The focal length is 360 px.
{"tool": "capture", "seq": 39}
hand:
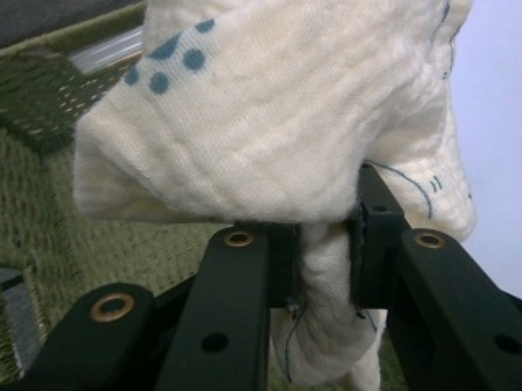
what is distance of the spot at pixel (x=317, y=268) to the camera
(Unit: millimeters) 90mm
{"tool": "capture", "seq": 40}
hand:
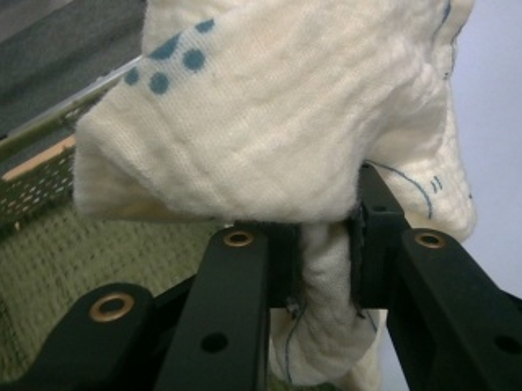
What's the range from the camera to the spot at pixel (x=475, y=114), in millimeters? 412mm
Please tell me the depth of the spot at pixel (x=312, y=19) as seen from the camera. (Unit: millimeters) 77mm
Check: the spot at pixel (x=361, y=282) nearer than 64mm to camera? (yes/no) No
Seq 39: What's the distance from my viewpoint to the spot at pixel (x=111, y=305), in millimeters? 66mm
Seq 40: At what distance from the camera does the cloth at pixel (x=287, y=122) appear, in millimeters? 78mm
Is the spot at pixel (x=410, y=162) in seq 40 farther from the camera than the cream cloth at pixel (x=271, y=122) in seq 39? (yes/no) Yes
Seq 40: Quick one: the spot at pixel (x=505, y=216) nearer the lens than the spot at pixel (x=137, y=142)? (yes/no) No
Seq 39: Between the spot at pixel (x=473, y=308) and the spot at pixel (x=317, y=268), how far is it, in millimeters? 40mm
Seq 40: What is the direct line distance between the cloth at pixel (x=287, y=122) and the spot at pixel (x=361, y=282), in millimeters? 43mm
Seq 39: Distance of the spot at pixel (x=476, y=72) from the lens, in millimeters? 365mm
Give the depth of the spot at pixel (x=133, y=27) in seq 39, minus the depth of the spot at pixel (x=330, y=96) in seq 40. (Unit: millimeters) 210mm
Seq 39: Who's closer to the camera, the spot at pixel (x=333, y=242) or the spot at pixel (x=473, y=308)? The spot at pixel (x=473, y=308)
